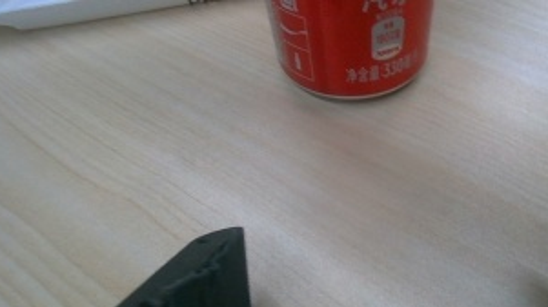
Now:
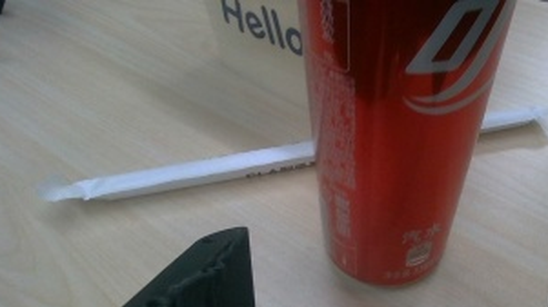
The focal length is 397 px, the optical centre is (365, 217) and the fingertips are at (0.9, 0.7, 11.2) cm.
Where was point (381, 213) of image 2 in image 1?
out of view
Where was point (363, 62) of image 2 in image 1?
out of view
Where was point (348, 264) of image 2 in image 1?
[303, 67]
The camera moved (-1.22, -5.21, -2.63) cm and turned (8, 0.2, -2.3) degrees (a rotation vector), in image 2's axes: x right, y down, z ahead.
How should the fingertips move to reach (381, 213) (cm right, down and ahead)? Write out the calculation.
In image 1: out of view, so can't triangulate
Depth ≈ 13.6 cm
Right of the camera = (x - centre x) · depth / focal length = (381 - 365) · 13.6 / 397 = 0.5 cm
Down from the camera = (y - centre y) · depth / focal length = (213 - 217) · 13.6 / 397 = -0.1 cm
Offset = (right, down, depth) - fingertips = (0.5, -0.1, 13.6) - (0.9, 0.7, 11.2) = (-0.4, -0.8, 2.4) cm
Between the fingers? no
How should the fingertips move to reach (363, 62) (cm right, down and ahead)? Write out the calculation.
In image 1: out of view, so can't triangulate
Depth ≈ 9.8 cm
Right of the camera = (x - centre x) · depth / focal length = (363 - 365) · 9.8 / 397 = 0.0 cm
Down from the camera = (y - centre y) · depth / focal length = (62 - 217) · 9.8 / 397 = -3.8 cm
Offset = (right, down, depth) - fingertips = (0.0, -3.8, 9.8) - (0.9, 0.7, 11.2) = (-0.9, -4.5, -1.4) cm
Between the fingers? no
